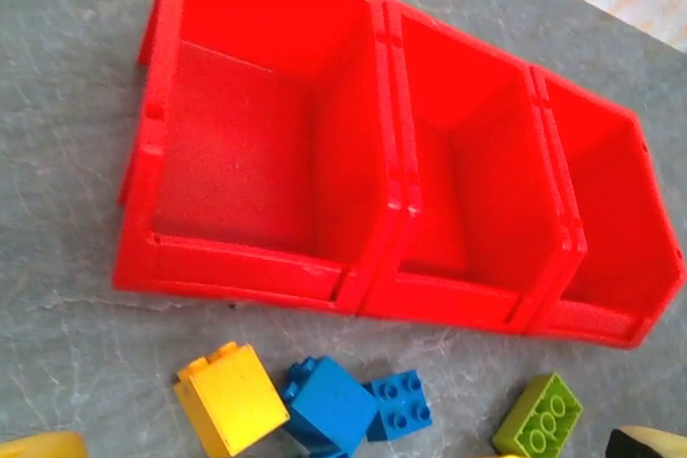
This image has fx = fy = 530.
<question>To slide the blue brick at (332, 413) horizontally in the image until it touches the yellow cube at (228, 397), which way does the blue brick at (332, 413) move, left or right?
(A) left
(B) right</question>
<answer>A</answer>
<question>Suppose the green brick at (535, 433) and the yellow cube at (228, 397) swapped spots. In the image, which side of the green brick at (535, 433) would the yellow cube at (228, 397) then be on: right or left?
(A) left
(B) right</question>
<answer>B</answer>
<question>If the picture stays fixed, which way must the frame move to put the green brick at (535, 433) in the centre, left or right?
(A) right
(B) left</question>
<answer>A</answer>
